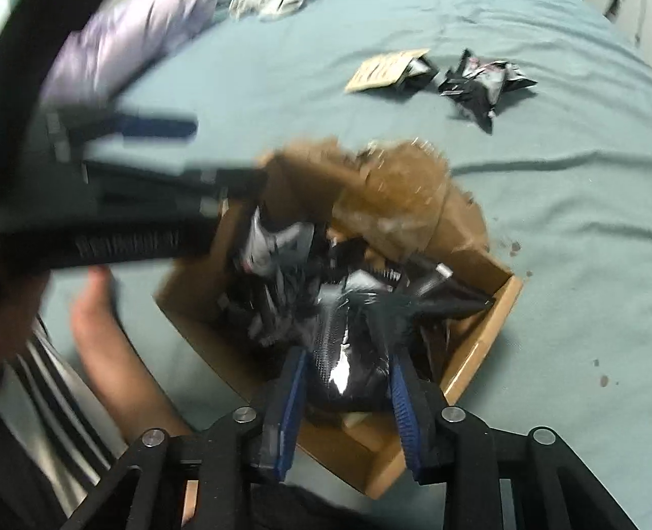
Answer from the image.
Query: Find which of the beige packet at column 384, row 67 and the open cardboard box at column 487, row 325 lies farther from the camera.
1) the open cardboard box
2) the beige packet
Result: 2
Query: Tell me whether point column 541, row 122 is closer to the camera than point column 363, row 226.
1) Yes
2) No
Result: 2
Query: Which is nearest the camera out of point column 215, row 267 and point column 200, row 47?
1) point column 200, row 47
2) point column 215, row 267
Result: 2
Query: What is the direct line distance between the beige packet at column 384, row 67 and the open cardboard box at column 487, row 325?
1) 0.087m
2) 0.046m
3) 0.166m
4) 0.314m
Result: 4
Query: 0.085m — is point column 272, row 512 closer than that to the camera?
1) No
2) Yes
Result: 1
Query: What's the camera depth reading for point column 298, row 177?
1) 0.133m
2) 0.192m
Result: 2
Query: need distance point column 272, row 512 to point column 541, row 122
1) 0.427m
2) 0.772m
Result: 1
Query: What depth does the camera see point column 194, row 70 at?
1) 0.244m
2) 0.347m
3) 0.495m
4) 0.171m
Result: 3
